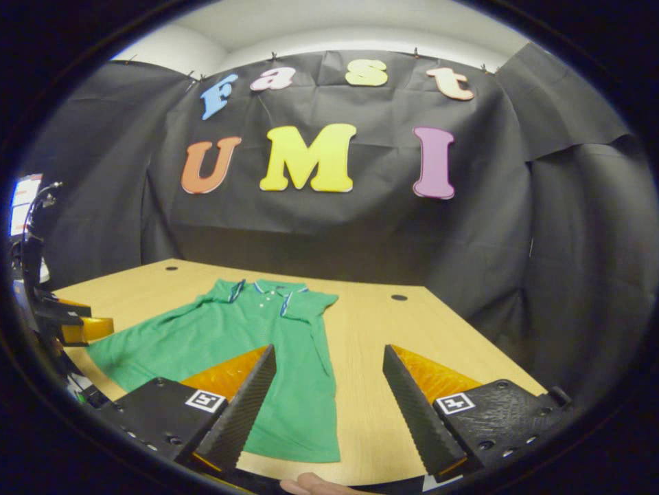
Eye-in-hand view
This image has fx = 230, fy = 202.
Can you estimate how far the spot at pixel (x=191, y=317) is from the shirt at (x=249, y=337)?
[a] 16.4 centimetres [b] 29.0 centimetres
[a]
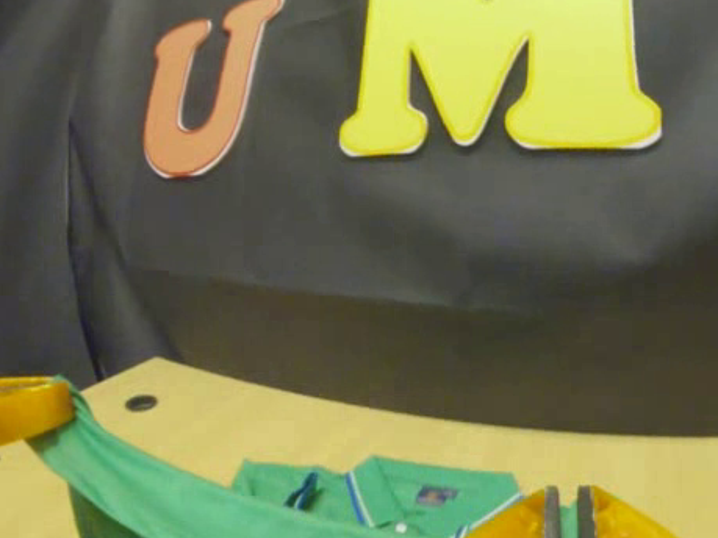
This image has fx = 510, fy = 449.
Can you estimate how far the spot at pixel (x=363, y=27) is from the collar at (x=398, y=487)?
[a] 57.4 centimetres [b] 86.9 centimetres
[a]
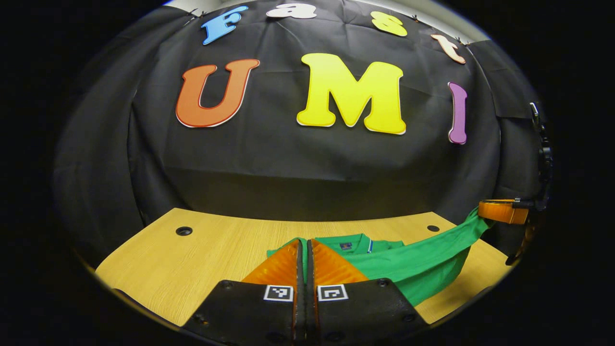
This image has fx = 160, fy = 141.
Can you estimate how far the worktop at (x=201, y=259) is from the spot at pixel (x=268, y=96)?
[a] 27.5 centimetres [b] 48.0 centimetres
[b]
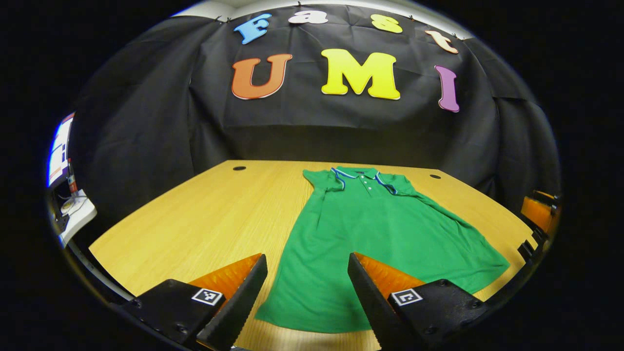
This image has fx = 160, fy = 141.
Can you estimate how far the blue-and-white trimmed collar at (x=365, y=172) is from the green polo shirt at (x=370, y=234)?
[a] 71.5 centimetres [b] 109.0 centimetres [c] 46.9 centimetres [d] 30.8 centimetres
[d]
